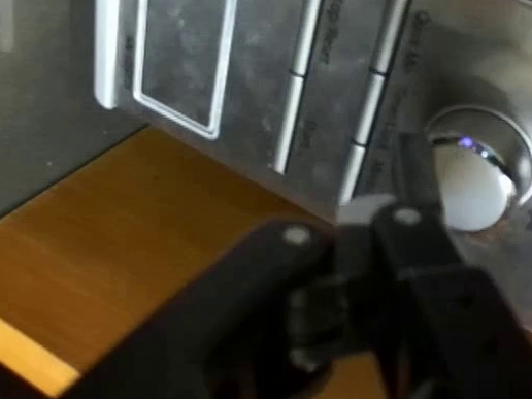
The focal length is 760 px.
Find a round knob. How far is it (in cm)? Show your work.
Position in the image: (486, 163)
Edge pixels: (475, 107), (498, 222)
Size in pixels = √((498 − 475)² + (222 − 107)²) = 117 px
Actual size ≈ 2.7 cm
Depth = focal length × actual size / size in pixels = 760 × 2.7 / 117 = 17.5 cm
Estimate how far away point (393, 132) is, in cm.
19.2
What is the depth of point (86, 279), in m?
0.244
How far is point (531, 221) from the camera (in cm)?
18.0
